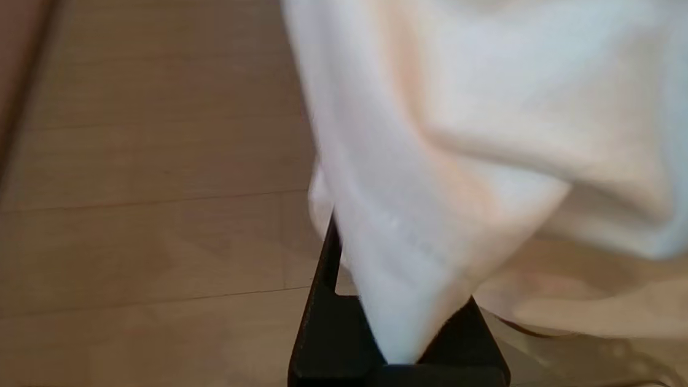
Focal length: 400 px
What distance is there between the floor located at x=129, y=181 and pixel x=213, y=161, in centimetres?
17.8

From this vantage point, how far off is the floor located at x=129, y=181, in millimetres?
840

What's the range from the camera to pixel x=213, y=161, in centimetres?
87.1

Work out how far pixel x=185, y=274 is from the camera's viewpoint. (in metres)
0.755

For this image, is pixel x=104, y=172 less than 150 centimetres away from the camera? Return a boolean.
True

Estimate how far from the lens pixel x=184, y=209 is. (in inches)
32.1

